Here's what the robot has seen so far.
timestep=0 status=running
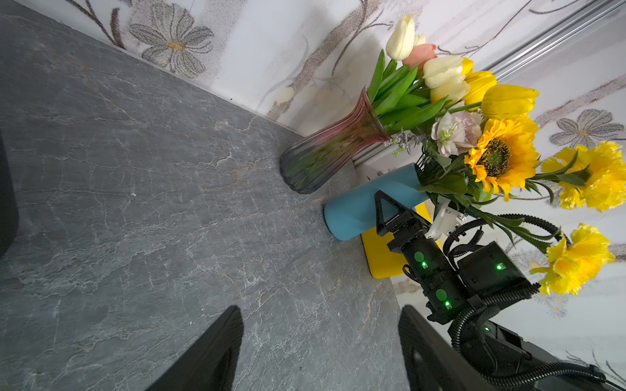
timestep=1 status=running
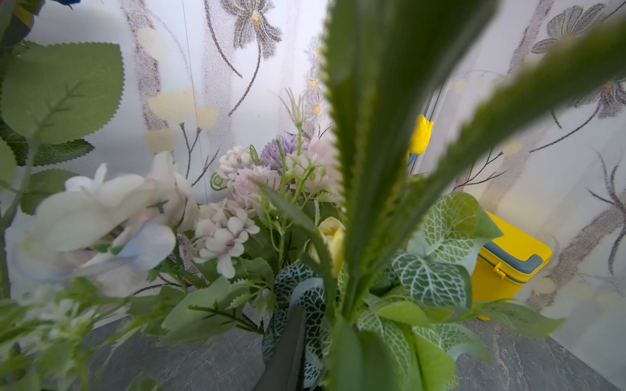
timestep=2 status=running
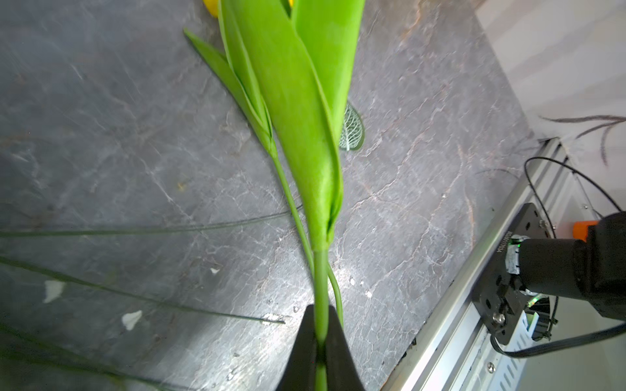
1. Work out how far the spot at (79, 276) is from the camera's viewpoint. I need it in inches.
4.9
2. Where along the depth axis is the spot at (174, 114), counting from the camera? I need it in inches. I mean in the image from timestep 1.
12.7
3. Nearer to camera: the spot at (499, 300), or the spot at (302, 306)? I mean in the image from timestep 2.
spot at (302, 306)
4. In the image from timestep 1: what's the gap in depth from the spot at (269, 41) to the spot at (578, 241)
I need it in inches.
4.0
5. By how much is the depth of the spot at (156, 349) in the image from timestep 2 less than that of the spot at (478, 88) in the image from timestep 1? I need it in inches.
16.3
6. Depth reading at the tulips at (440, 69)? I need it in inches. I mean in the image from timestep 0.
10.6
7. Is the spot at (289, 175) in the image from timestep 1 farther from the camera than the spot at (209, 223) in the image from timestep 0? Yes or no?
No.
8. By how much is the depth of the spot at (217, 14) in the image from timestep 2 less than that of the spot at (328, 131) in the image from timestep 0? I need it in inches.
8.2
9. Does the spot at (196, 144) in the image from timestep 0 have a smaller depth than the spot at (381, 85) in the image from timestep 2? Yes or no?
No.
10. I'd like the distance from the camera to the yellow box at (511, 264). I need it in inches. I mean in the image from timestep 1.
15.9
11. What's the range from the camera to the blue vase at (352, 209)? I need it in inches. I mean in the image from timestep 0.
17.8
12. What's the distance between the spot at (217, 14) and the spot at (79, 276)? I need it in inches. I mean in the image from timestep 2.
7.7
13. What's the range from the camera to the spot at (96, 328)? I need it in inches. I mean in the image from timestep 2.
4.8
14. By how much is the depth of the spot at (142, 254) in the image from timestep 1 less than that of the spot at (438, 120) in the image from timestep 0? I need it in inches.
7.9
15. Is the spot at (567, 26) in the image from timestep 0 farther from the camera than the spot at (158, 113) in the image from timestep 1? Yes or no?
Yes.
